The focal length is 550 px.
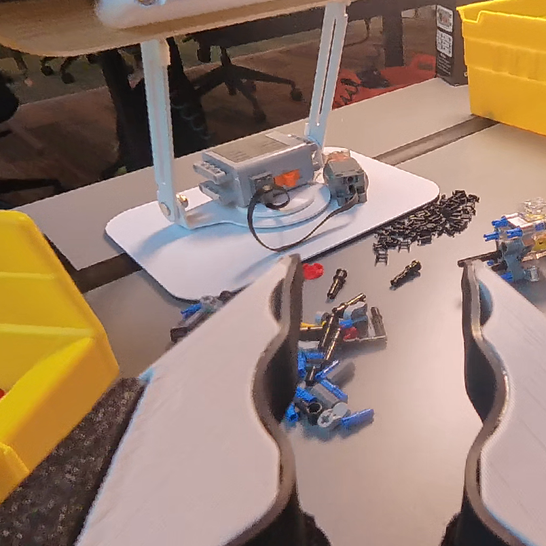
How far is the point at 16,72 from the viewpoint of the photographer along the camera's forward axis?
4424 mm

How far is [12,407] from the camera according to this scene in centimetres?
22.1

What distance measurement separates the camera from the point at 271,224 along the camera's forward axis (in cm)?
41.2

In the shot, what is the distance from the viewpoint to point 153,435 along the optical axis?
87 mm

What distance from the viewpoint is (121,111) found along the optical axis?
204.8cm

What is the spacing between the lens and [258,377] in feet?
0.314

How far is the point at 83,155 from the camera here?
2811 mm
